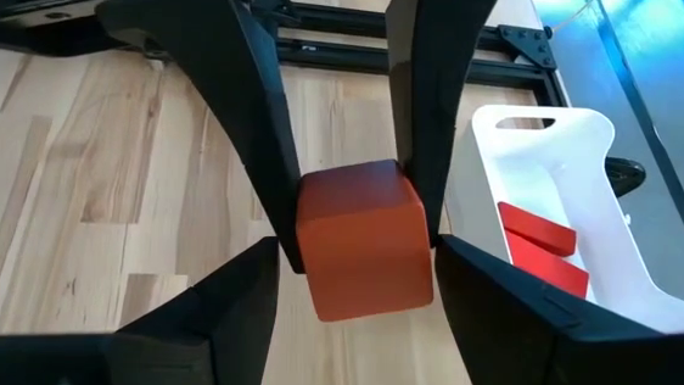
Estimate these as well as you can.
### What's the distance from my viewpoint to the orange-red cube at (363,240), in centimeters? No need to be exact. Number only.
10

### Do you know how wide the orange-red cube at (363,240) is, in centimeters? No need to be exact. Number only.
3

